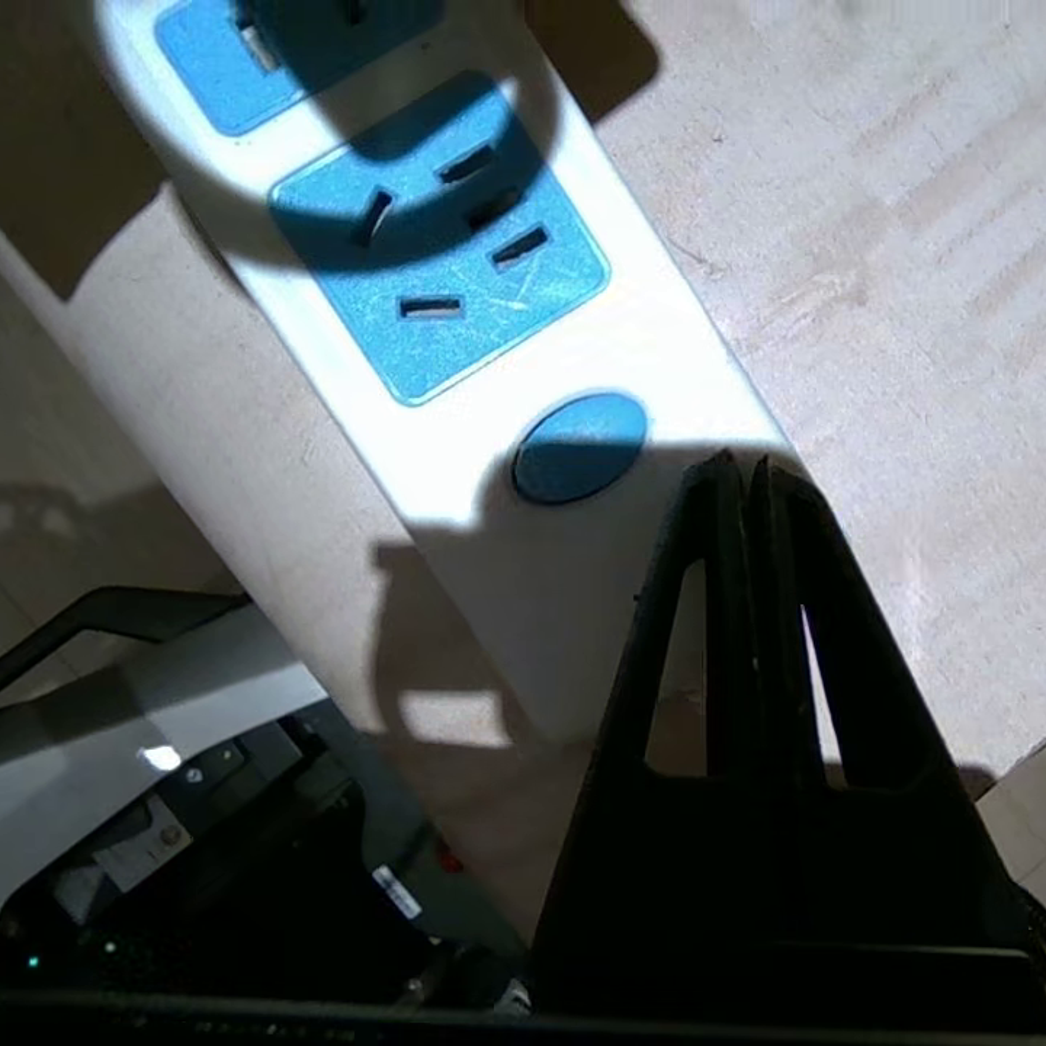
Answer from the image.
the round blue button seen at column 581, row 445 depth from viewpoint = 5.2 inches
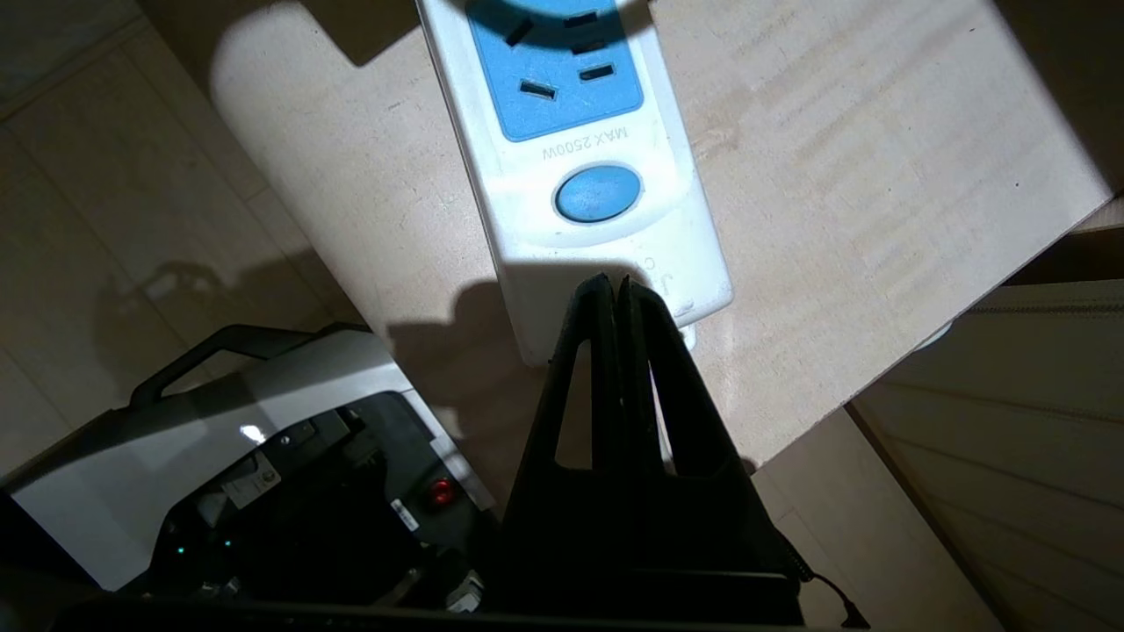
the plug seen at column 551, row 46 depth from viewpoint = 5.2 inches
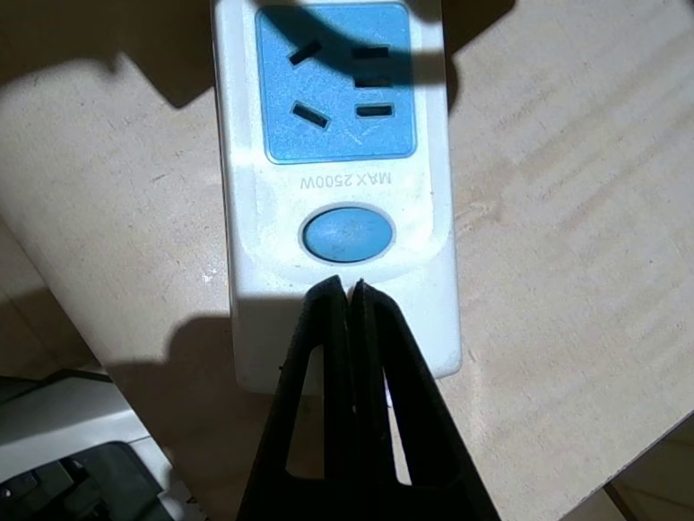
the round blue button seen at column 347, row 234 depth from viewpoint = 5.2 inches
